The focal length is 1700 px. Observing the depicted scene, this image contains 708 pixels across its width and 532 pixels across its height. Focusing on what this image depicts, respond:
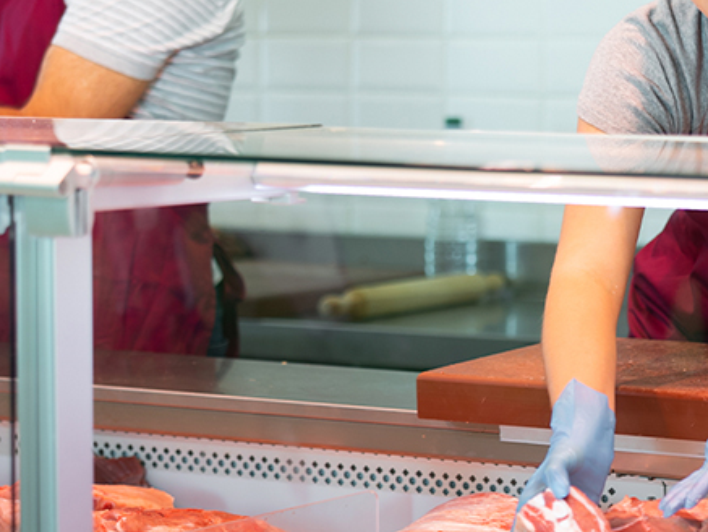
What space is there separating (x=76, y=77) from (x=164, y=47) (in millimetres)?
152

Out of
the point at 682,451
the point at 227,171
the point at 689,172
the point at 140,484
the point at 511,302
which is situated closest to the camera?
the point at 689,172

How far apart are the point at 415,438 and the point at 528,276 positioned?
2.60 meters

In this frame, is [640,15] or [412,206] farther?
[412,206]

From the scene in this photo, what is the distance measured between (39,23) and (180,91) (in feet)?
1.00

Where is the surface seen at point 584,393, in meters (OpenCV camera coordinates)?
(0.22, 0.12, 1.61)

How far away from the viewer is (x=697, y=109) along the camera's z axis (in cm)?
223

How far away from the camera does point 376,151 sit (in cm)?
131

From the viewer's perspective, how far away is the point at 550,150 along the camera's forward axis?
1.28m

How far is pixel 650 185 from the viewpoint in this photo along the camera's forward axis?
1203 millimetres

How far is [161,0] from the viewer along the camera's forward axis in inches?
115

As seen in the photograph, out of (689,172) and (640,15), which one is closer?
(689,172)

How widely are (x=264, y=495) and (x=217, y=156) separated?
0.67m

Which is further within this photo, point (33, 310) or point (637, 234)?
point (637, 234)

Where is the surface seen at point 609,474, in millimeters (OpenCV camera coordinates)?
(256, 209, 1689)

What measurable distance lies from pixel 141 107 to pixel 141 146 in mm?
1718

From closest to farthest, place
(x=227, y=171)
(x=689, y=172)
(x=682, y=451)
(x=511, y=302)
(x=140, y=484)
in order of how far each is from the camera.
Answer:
(x=689, y=172)
(x=227, y=171)
(x=682, y=451)
(x=140, y=484)
(x=511, y=302)

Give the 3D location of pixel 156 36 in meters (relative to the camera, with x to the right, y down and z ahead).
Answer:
(-0.33, -0.38, 2.91)

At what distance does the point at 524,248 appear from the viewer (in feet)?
14.4

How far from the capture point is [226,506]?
196 cm

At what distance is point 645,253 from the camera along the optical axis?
8.00 feet

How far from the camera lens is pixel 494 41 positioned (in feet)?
15.2

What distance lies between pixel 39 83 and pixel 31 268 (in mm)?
1667
